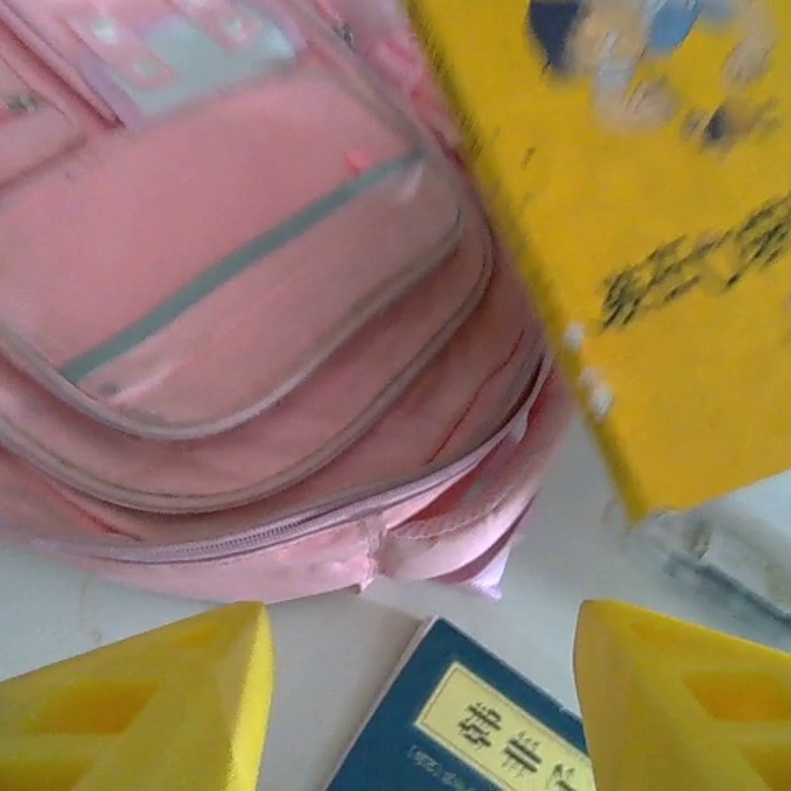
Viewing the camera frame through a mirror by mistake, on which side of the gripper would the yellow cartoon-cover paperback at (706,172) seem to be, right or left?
left
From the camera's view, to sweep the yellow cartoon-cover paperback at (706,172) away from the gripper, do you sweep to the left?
no
